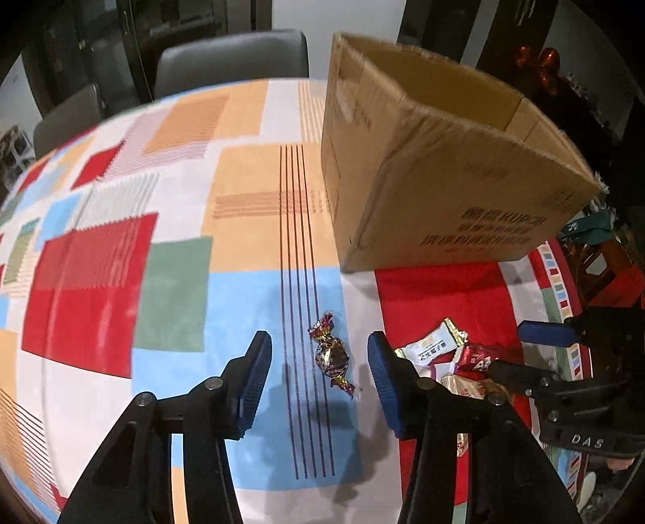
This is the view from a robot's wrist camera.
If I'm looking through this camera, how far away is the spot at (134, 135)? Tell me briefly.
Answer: 296 mm, roughly.
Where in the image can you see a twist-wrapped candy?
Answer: (333, 355)
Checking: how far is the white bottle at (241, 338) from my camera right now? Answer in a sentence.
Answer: The camera can't see the white bottle from here.
